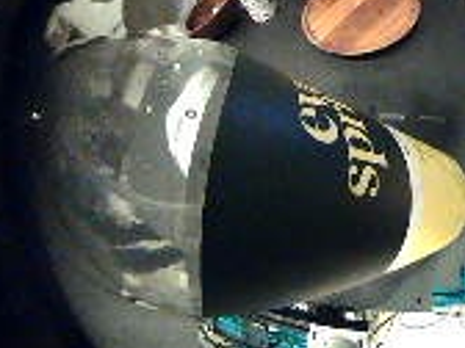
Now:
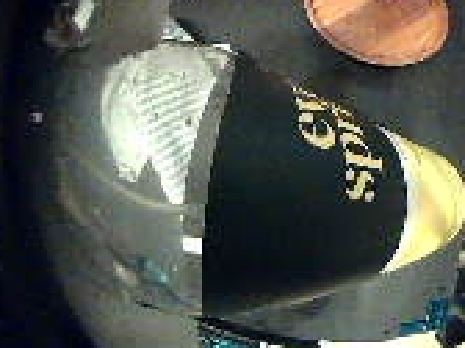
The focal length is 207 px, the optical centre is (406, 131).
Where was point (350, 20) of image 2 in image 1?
[339, 31]
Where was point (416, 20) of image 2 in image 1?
[392, 11]
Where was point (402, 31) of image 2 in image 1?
[383, 23]
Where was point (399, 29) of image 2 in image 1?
[380, 22]
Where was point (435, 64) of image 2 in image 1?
[423, 39]
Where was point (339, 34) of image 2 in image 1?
[334, 43]
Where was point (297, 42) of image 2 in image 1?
[308, 60]
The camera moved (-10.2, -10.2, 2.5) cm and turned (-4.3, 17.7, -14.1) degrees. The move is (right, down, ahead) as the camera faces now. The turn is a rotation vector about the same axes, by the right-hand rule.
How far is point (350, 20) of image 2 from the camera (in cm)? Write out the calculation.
In image 1: (339, 31)
Lens distortion: too large to triangulate
Estimated depth ≈ 29.5 cm
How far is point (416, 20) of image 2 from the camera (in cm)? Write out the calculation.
In image 1: (392, 11)
Lens distortion: too large to triangulate
Estimated depth ≈ 34.3 cm
